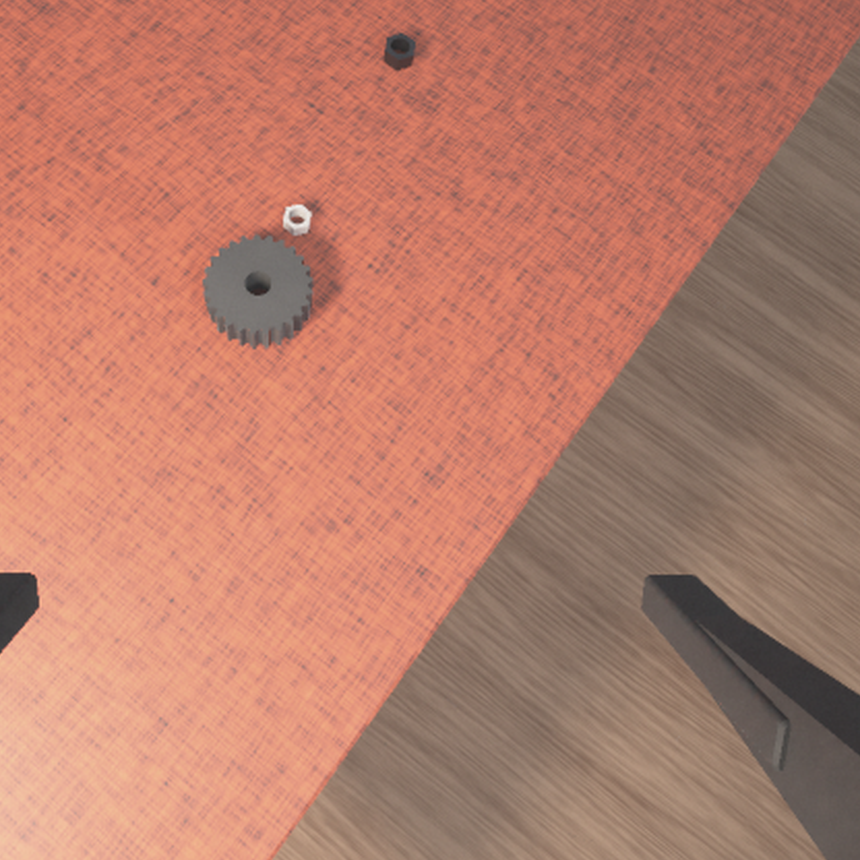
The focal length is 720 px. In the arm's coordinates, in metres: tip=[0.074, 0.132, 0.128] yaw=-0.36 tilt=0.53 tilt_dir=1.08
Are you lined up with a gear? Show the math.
Gear: pixel (257, 273)
Where the gripper would land: (306, 617)
Error right in the picture ≈ -0.026 m
Error up in the picture ≈ 0.158 m
Picture right, in the arm's axes = (cos(yaw), sin(yaw)) = (cos(-0.36), sin(-0.36)) = (0.936, -0.352)
Picture up, in the arm's axes = (-sin(yaw), cos(yaw)) = (0.352, 0.936)
Move = error right × picture right + error up × picture up = -0.026 × (0.936, -0.352) + 0.158 × (0.352, 0.936) = (0.031, 0.157) m
Target = tip + move = (0.074, 0.132) + (0.031, 0.157) = (0.105, 0.289) m
Length of the move = √(0.031² + 0.157²) = 0.160 m
Lined up (within 0.02 m)? 0.160 ≥ 0.02, so no
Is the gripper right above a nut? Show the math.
Nut: pixel (296, 213)
Where the gripper would land: (306, 617)
Error right in the picture ≈ -0.008 m
Error up in the picture ≈ 0.200 m
Picture right, in the arm's axes = (cos(yaw), sin(yaw)) = (cos(-0.36), sin(-0.36)) = (0.936, -0.352)
Picture up, in the arm's axes = (-sin(yaw), cos(yaw)) = (0.352, 0.936)
Move = error right × picture right + error up × picture up = -0.008 × (0.936, -0.352) + 0.200 × (0.352, 0.936) = (0.063, 0.190) m
Target = tip + move = (0.074, 0.132) + (0.063, 0.190) = (0.137, 0.322) m
Length of the move = √(0.063² + 0.190²) = 0.200 m
Lined up (within 0.02 m)? 0.200 ≥ 0.02, so no
